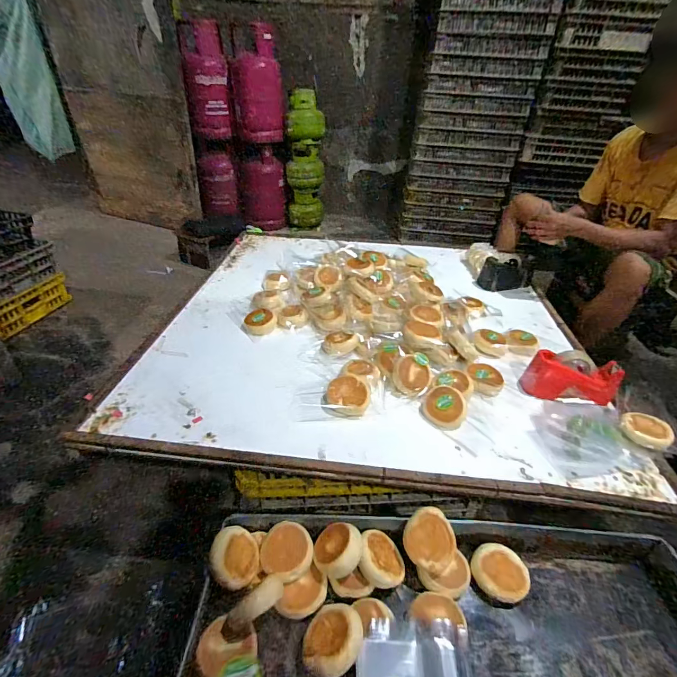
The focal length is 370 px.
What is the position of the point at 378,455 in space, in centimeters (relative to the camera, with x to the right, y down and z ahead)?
(7.9, 23.1, 73.8)

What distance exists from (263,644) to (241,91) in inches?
104.80

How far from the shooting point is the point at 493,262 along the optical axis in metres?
1.380

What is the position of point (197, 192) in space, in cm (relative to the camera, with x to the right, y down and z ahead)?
(-91.1, -94.6, 242.8)

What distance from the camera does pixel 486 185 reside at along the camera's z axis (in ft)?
7.971

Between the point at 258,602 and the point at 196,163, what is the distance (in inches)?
99.07

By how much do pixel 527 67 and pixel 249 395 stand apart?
2.407 metres

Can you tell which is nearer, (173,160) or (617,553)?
(617,553)

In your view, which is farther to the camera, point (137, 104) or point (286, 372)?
point (137, 104)

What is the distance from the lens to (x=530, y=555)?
72.0 cm

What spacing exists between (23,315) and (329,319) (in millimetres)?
1342

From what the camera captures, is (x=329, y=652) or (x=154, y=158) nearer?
(x=329, y=652)

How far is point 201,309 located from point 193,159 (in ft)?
5.529

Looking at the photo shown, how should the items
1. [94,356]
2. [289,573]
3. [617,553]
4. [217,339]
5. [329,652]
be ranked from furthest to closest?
1. [94,356]
2. [217,339]
3. [617,553]
4. [289,573]
5. [329,652]

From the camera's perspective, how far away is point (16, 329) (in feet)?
4.949

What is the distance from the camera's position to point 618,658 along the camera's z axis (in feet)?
2.007

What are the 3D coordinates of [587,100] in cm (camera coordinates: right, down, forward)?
(137.1, -131.0, 206.6)

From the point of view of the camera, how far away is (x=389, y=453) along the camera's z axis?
750 millimetres

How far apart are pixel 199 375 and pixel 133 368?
0.537 ft

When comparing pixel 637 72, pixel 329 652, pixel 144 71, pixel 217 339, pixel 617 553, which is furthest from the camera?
pixel 144 71

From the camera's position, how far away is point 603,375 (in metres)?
0.936

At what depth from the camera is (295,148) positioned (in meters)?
2.464

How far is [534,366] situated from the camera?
928 mm
